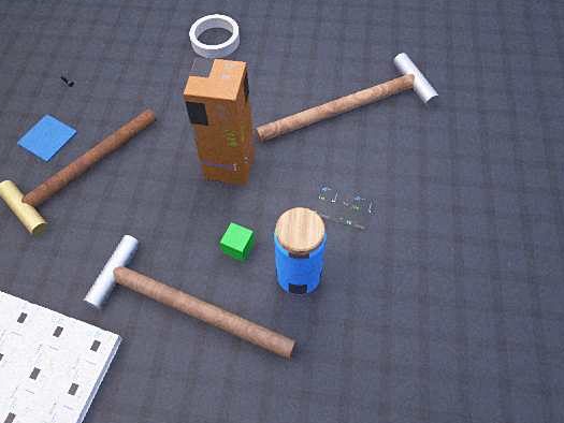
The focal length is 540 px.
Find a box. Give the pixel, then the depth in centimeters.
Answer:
(221, 118), 71.8 centimeters

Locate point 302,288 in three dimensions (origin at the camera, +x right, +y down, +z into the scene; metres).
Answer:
(0.028, 0.105, 0.749)

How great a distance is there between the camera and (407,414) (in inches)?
27.58

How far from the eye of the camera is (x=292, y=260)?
0.668 meters

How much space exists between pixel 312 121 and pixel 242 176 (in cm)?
16.4

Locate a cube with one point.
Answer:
(237, 242)

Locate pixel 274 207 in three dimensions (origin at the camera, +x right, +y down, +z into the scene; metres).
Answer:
(-0.012, -0.007, 0.845)

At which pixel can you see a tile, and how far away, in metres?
[47,137], 0.911 metres

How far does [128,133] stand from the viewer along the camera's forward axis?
2.928ft

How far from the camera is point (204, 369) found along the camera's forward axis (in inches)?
28.66

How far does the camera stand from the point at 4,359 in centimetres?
71.7

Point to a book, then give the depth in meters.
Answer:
(10, 373), 0.708 meters

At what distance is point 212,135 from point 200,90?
0.282 feet

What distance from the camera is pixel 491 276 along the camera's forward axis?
2.584ft

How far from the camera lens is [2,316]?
745 mm

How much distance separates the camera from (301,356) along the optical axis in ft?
2.413
